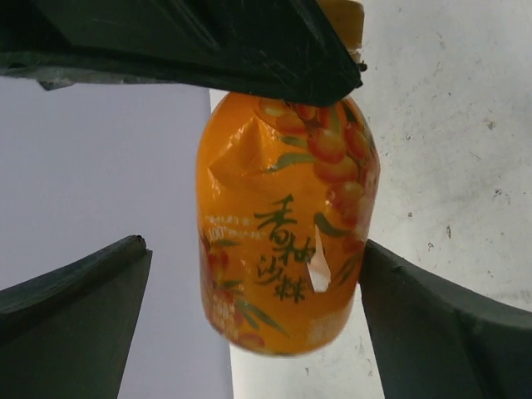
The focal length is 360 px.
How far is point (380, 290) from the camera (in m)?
0.115
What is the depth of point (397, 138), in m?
0.372
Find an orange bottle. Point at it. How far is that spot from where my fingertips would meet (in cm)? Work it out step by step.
Where the fingertips would meet: at (249, 244), depth ≈ 14.9 cm
Orange bottle: at (287, 162), depth ≈ 10.2 cm
Ahead = object depth - fingertip depth = 10.2 - 14.9 = -4.7 cm
Right of the fingertips ≈ 1.2 cm
Down from the fingertips ≈ -2.9 cm
Total distance = sqrt(ahead^2 + right^2 + down^2) = sqrt((-4.7)^2 + 1.2^2 + (-2.9)^2) = 5.7 cm
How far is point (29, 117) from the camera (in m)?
0.692
